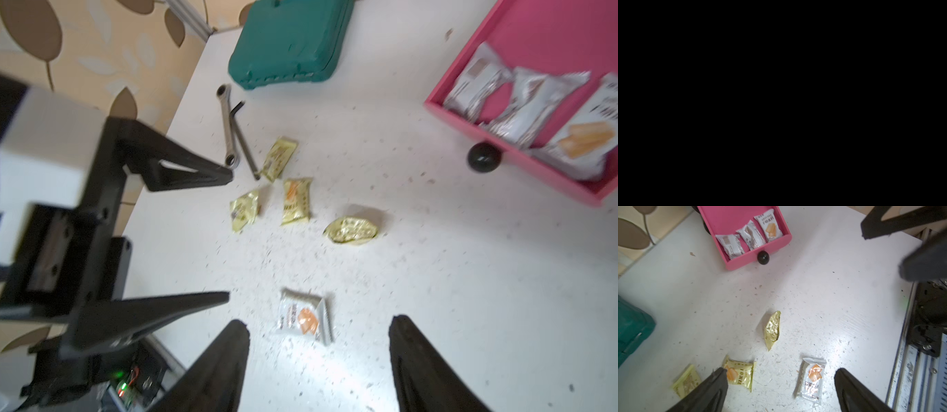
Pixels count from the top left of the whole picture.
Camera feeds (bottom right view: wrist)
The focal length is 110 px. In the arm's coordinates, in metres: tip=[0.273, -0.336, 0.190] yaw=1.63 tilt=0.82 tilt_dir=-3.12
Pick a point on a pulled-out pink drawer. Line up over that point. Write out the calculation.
Pulled-out pink drawer: at (742, 259)
Spot straight below the gripper: (779, 360)
Gap right in the picture ~ -0.089 m
Gap up in the picture ~ 0.212 m
Picture right, in the arm's axes = (cos(yaw), sin(yaw)) = (cos(1.63), sin(1.63)) = (-0.059, 0.998)
Picture up, in the arm's axes = (-sin(yaw), cos(yaw)) = (-0.998, -0.059)
Move = gap right * picture right + gap up * picture up = -0.089 * (-0.059, 0.998) + 0.212 * (-0.998, -0.059) = (-0.206, -0.101) m
Target = tip + move = (0.273, -0.336) + (-0.206, -0.101) = (0.067, -0.437) m
Distance to move = sqrt((-0.206)**2 + (-0.101)**2) = 0.229 m
Lined up before the move (within 0.02 m)? 0.229 >= 0.02, so no
